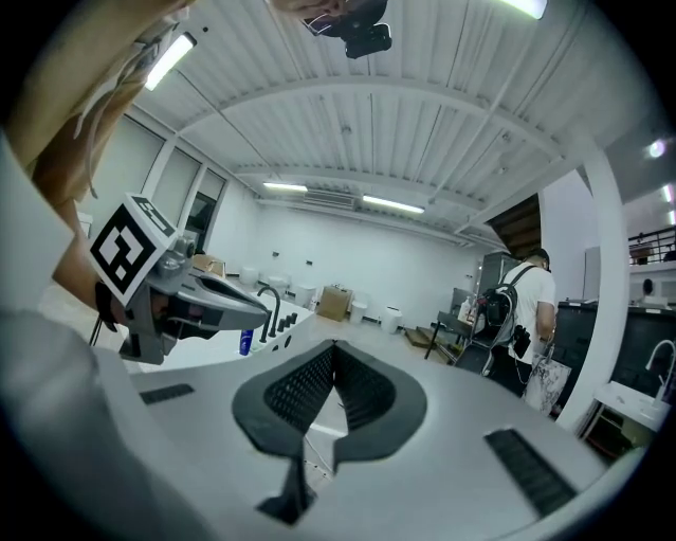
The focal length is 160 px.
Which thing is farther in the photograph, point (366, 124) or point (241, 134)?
point (241, 134)

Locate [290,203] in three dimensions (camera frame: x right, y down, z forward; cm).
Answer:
(-129.8, -181.6, 405.9)

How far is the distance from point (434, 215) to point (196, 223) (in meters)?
5.655

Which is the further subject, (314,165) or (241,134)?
(314,165)

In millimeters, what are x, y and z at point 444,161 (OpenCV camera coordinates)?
(1472, -1481, 1689)

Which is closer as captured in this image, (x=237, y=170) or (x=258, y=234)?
(x=237, y=170)

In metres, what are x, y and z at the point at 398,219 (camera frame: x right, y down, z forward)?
(1.557, -1.303, 3.869)

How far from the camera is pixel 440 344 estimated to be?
210.5 cm

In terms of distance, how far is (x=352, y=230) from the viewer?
4.142m

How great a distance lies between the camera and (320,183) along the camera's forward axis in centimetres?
335.2

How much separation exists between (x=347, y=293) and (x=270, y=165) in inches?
124.60

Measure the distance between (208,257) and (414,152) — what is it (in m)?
3.684

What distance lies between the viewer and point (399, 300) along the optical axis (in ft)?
12.610

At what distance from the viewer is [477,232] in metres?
2.900

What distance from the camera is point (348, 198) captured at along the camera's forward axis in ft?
11.217

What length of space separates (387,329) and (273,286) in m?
2.890

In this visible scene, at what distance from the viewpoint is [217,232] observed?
3476mm

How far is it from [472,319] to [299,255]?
4023 millimetres

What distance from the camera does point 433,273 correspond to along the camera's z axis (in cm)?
371.1

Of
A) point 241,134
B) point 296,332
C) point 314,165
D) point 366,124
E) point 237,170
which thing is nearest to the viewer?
point 296,332

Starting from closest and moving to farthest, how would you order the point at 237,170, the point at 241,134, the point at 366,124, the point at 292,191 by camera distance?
the point at 366,124, the point at 241,134, the point at 237,170, the point at 292,191

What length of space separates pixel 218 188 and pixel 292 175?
7.149 ft

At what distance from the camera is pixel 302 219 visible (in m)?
4.422
